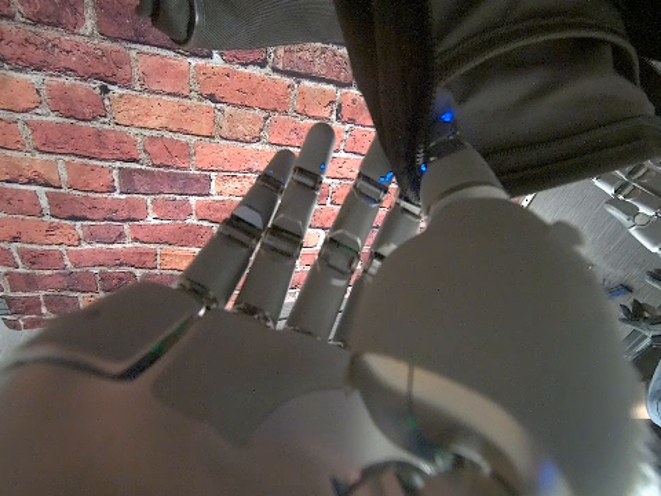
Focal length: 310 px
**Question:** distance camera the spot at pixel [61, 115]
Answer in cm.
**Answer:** 57.8 cm.

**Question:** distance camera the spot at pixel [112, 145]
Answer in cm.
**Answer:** 62.7 cm.

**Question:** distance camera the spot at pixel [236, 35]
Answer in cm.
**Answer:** 30.0 cm.

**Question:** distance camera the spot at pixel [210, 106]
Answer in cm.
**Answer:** 63.7 cm.

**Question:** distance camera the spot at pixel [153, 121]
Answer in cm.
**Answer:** 62.4 cm.

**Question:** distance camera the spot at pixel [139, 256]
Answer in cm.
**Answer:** 78.1 cm.

